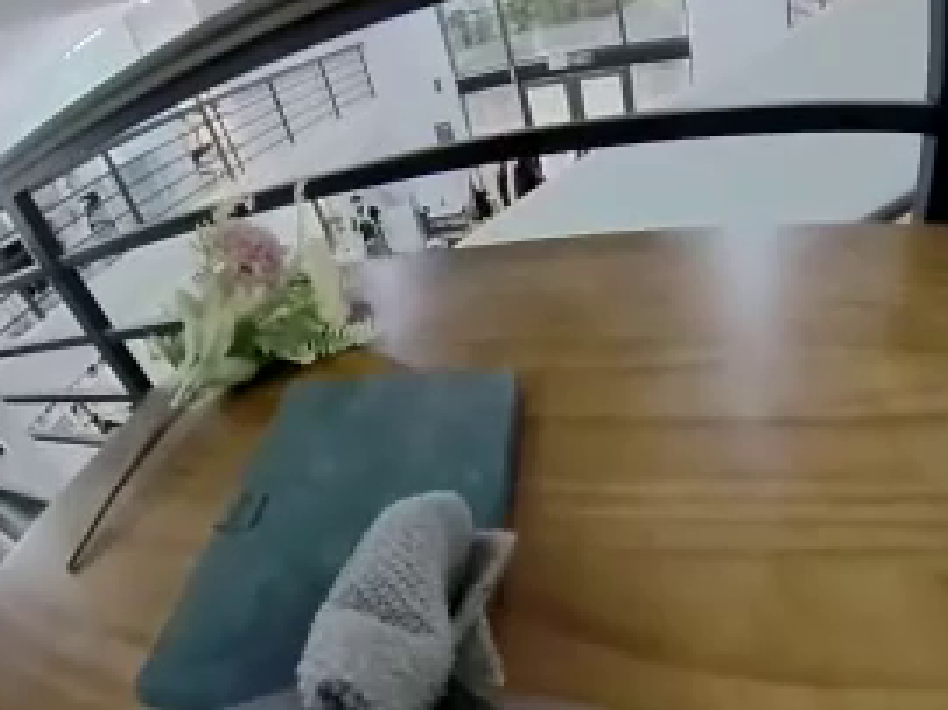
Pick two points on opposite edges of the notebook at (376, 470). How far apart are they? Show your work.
True size ≈ 21.2 cm
Endpoints: (162, 630), (505, 375)
Size in the image = √((505 - 162)² + (630 - 375)²) = 427 px
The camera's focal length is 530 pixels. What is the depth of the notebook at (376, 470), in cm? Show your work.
Depth = focal length · true size / size in the image = 530 · 21.2 / 427 = 26.3 cm
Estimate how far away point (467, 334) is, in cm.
35.5
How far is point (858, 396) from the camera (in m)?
0.214
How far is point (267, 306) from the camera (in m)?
0.396
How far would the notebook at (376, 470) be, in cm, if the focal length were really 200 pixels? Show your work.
Depth = focal length · true size / size in the image = 200 · 21.2 / 427 = 9.9 cm
